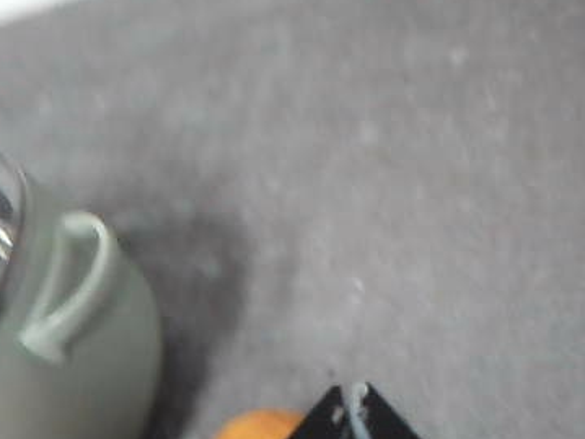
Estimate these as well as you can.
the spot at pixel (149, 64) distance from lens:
27.2 in
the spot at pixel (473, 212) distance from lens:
16.7 in
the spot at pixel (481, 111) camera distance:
18.6 in
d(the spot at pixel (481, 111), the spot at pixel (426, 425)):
8.5 in
